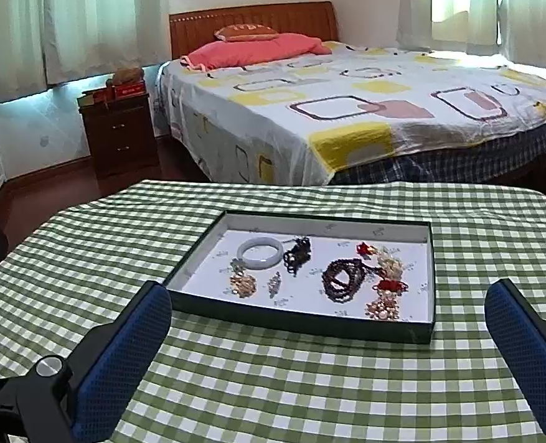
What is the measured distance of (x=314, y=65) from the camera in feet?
6.130

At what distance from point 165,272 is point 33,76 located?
226.9 cm

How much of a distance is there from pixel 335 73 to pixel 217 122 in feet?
1.988

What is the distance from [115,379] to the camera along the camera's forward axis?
0.280 ft

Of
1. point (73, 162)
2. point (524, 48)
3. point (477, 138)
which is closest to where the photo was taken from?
point (477, 138)

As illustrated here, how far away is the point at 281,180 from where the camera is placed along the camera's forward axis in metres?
0.964

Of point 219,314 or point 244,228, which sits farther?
point 244,228

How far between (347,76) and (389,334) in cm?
132.6

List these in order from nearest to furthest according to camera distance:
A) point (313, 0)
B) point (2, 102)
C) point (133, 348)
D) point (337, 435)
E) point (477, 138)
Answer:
point (133, 348), point (337, 435), point (477, 138), point (2, 102), point (313, 0)

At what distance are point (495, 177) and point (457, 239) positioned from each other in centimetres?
78.3

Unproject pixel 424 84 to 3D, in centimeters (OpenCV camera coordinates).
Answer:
(55.7, -50.5, 127.7)

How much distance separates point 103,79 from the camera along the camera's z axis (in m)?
2.346

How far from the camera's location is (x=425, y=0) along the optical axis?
1.855 meters

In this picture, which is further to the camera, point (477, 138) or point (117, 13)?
point (117, 13)

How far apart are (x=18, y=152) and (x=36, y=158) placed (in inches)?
5.86

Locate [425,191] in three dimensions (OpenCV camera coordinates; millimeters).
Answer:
(297, -56, 707)

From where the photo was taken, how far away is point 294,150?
0.858 meters

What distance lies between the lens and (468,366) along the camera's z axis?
1.119ft

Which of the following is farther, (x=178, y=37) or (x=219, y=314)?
(x=178, y=37)

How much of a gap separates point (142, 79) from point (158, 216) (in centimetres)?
185.1

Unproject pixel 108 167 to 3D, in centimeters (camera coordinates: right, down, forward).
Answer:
(-107.3, -32.1, 230.3)

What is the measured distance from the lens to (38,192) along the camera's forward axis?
225.8 centimetres

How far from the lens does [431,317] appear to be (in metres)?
0.373
